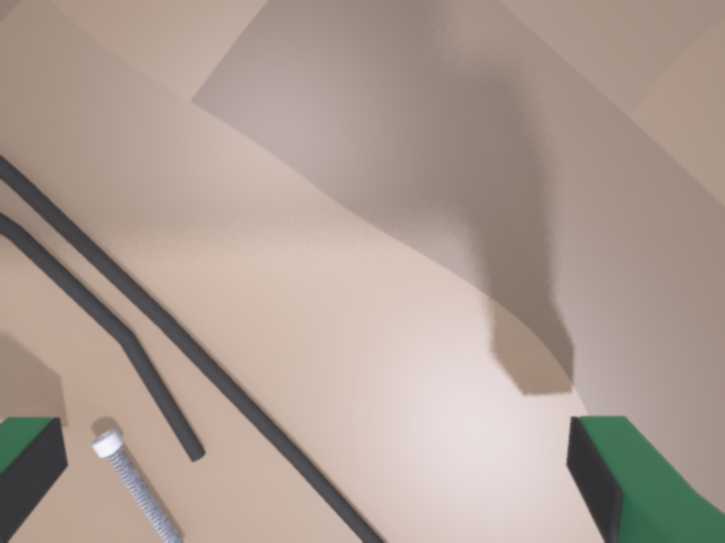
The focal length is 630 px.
Operator: So is the spot at pixel (151, 479) further from the camera than 0.068 meters, would you say? Return a boolean.
Robot: True
Operator: Could you work out the distance between the spot at pixel (57, 243) and the spot at pixel (151, 479) (m)?
Robot: 0.046 meters.
Operator: The bolt seen at (135, 483) to the spot at pixel (146, 411), how far (m)?
Robot: 0.013 meters.
Operator: What is the depth value of the bolt seen at (135, 483) (m)?
Robot: 0.111 meters.
